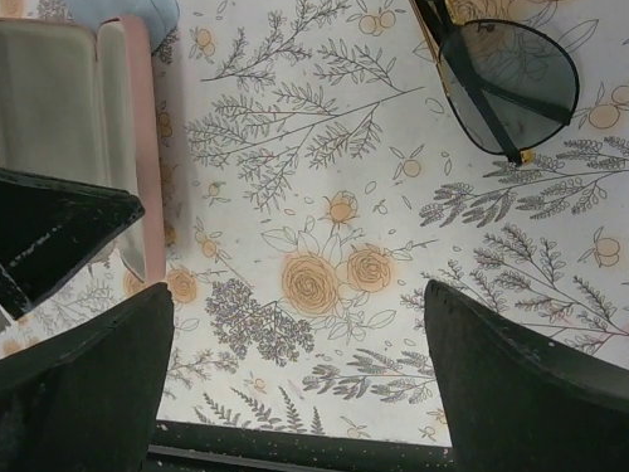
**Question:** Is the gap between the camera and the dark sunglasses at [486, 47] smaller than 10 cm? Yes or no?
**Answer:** no

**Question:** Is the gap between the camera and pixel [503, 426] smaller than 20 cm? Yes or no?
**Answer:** yes

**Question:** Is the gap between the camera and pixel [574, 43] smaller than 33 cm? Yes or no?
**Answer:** yes

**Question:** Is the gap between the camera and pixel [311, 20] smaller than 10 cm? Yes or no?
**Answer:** no

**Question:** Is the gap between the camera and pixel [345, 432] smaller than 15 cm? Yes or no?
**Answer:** no

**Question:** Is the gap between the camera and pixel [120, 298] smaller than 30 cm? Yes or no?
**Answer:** no

